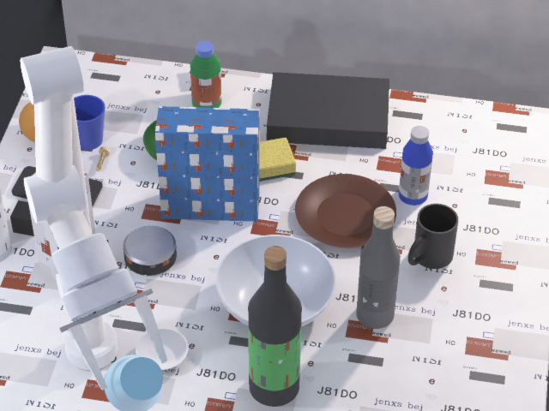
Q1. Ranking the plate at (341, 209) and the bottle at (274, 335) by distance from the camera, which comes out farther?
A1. The plate is the more distant one.

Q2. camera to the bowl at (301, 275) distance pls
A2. Its depth is about 2.32 metres.

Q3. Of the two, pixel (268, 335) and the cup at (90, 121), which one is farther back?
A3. I'd go with the cup at (90, 121).

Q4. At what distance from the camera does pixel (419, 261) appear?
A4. The depth is 2.33 metres.

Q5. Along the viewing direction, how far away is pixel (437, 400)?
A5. Around 2.17 metres.

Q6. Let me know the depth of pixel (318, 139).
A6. Approximately 2.53 metres.

